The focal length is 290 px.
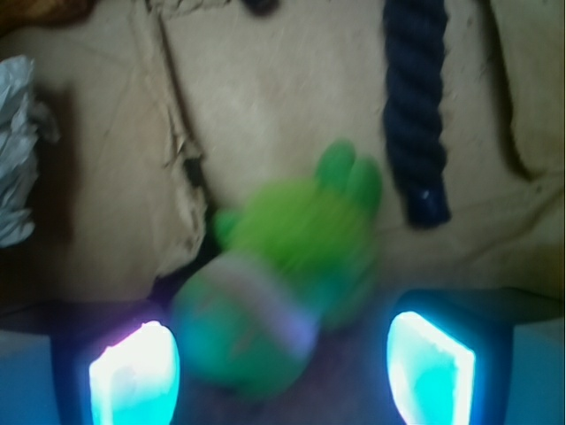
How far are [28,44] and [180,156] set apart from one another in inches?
3.23

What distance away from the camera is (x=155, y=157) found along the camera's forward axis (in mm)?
102

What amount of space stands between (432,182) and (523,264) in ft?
0.146

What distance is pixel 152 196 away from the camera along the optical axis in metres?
0.103

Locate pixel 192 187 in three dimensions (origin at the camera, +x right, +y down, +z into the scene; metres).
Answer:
(-0.025, -0.009, 0.094)

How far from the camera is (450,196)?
0.094m

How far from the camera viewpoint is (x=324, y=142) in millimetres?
97

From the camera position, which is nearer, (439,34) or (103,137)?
(439,34)

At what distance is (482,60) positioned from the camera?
0.288 ft

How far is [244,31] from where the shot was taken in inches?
3.74

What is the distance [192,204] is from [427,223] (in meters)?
0.075

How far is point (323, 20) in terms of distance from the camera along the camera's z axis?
92 mm

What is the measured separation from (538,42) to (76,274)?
18.3cm

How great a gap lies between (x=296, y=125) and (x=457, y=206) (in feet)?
0.196

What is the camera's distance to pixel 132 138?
102 mm

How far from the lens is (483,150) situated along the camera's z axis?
0.091 meters

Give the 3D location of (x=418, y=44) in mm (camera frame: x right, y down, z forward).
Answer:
(44, -50, 81)

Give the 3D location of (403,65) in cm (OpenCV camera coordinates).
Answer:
(4.0, -4.5, 8.5)

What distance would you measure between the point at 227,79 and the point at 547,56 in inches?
4.14
